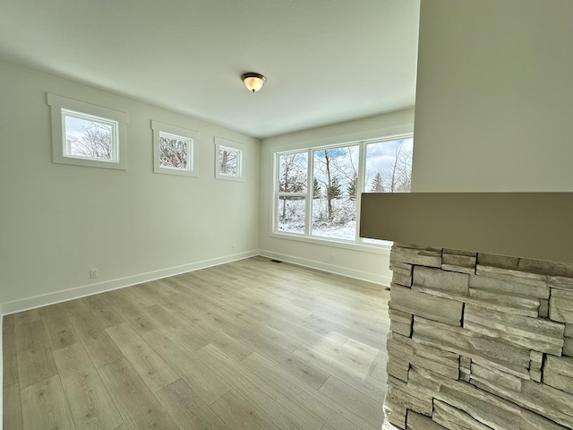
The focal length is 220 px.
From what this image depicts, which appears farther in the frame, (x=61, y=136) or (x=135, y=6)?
(x=61, y=136)

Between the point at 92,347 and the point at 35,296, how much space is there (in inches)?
54.2

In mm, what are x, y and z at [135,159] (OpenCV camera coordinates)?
(-2199, -816, 3150)

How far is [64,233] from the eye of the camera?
2629 millimetres

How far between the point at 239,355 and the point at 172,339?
67 cm

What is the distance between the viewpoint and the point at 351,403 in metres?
1.38

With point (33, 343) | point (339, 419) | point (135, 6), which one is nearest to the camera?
point (339, 419)

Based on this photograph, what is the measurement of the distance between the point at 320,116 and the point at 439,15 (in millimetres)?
2797

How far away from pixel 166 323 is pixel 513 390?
2532 mm

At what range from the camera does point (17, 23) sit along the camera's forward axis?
1731 mm

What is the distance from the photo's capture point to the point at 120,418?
49.3 inches

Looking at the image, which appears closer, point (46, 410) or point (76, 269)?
point (46, 410)

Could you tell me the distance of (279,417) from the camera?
4.18 ft

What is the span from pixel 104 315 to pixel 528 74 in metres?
3.55

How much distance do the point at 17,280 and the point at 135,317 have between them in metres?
1.40

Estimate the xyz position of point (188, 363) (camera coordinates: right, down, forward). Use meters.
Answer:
(-0.76, 1.16, 1.69)

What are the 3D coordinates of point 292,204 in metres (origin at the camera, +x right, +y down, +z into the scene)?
(0.12, -0.22, 4.63)

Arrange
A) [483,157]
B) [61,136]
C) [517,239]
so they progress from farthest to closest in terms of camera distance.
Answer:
1. [61,136]
2. [483,157]
3. [517,239]

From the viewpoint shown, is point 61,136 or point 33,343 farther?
point 61,136

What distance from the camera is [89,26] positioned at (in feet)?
5.75

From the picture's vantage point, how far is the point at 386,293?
3113mm

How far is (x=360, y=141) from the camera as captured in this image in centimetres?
362

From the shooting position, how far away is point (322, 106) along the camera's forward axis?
3129 millimetres
